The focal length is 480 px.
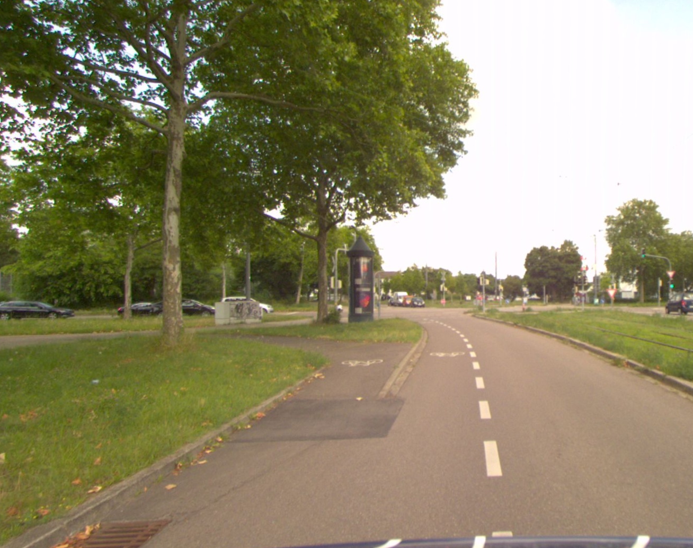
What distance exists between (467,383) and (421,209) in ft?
35.0

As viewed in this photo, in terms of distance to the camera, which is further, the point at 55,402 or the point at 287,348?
the point at 287,348

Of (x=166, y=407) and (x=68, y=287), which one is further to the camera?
(x=68, y=287)

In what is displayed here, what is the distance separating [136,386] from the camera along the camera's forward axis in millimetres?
8730

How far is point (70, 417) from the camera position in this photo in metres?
6.50

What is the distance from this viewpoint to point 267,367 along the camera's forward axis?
1064 centimetres

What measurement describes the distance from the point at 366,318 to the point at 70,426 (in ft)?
77.6

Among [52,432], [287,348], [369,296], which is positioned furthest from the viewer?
[369,296]

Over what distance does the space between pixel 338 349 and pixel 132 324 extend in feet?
66.7

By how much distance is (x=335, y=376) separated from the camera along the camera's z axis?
10.1m

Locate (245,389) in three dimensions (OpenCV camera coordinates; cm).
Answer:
(-150, 189, 855)

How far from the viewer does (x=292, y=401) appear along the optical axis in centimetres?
816

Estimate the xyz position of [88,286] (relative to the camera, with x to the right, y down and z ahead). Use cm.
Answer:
(-2467, 154, 5844)

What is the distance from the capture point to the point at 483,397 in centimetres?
754

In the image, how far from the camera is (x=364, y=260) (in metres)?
29.9

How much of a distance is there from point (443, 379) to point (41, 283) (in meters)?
57.9

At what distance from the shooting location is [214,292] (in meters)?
68.3

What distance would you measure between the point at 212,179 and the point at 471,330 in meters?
11.6

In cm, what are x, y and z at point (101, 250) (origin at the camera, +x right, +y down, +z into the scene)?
(-2443, -224, 6096)

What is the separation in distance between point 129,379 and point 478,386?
5.83m

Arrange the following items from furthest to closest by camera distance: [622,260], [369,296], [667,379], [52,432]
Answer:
[622,260] → [369,296] → [667,379] → [52,432]

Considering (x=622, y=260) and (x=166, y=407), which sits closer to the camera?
(x=166, y=407)

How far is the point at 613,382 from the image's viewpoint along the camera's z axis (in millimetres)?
7756
